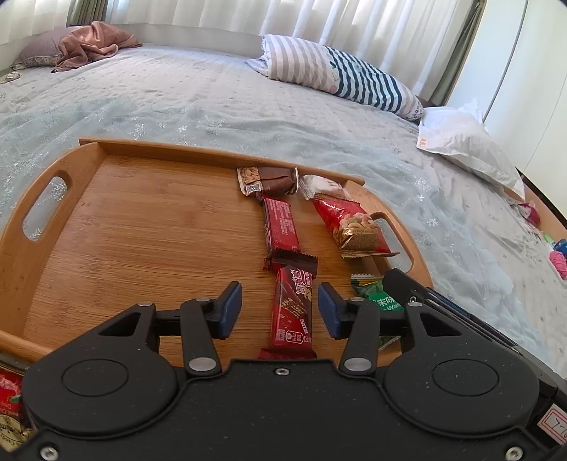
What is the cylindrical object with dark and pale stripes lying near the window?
A bolster pillow
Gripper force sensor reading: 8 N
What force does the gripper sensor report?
8 N
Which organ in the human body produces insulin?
The pancreas
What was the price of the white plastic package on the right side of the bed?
The photo cannot show that.
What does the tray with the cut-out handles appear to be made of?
The tray appears to be made of wood.
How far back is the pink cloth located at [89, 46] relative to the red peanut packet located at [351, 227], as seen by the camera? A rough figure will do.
roughly 0.38 meters
